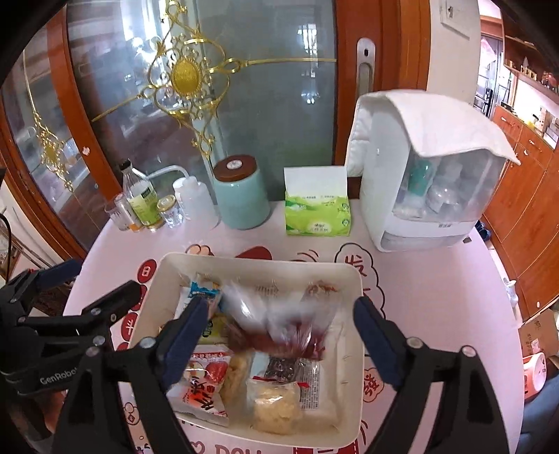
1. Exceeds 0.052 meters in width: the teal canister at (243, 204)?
yes
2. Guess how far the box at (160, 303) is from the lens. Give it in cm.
30 centimeters
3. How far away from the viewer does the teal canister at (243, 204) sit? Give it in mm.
406 millimeters
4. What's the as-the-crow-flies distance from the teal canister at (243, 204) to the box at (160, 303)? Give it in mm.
239 millimeters
